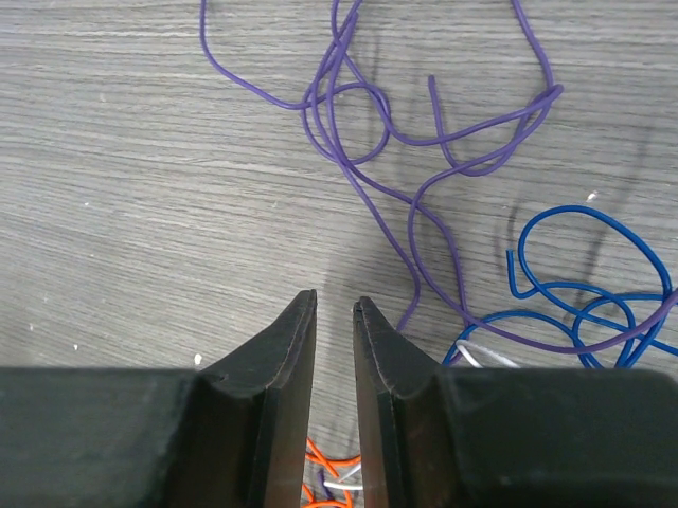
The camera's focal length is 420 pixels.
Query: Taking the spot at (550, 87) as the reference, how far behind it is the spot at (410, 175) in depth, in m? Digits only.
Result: 0.021
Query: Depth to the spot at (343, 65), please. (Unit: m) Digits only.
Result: 0.153
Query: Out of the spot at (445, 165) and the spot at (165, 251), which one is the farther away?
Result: spot at (165, 251)
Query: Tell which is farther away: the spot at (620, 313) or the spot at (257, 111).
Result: spot at (257, 111)
